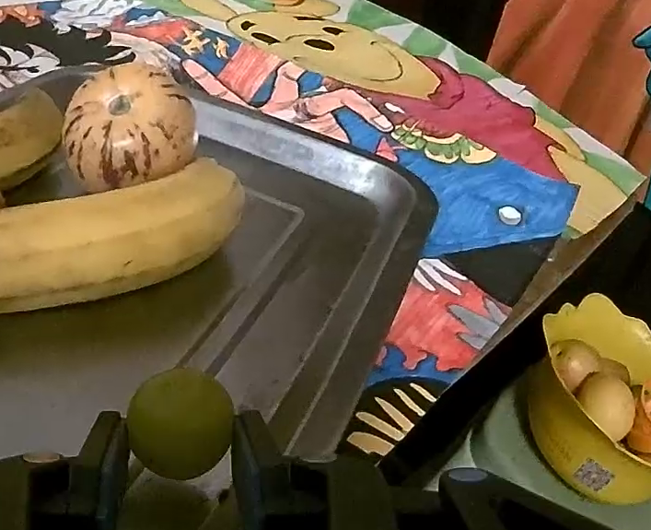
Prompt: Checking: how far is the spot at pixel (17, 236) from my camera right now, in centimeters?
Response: 18.4 cm.

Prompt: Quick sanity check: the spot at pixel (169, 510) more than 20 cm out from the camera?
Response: No.

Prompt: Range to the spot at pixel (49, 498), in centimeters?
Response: 9.2 cm.

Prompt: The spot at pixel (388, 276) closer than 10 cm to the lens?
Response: No.

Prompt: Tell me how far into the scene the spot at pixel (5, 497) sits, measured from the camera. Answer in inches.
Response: 3.0 in.

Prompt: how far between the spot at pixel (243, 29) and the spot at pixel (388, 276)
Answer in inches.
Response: 12.2 in.

